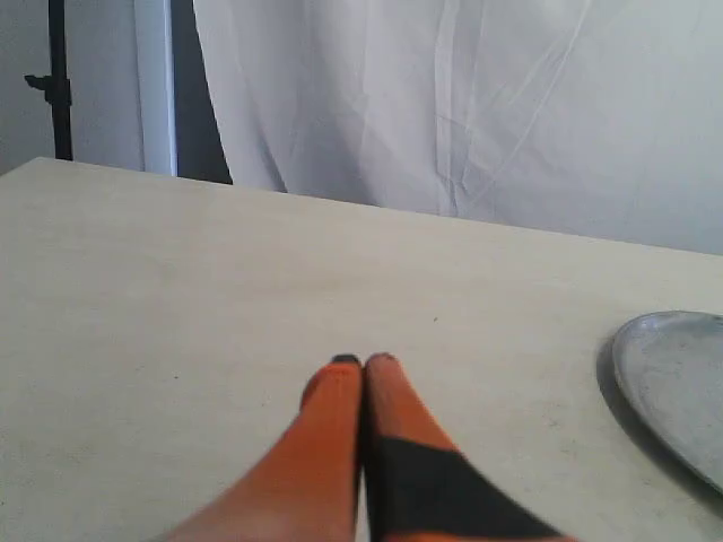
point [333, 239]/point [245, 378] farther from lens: point [333, 239]
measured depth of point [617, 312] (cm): 54.5
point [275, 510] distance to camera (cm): 6.3
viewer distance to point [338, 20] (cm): 73.2
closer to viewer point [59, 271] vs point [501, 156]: point [59, 271]
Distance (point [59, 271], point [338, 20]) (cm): 46.5
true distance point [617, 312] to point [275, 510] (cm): 54.9
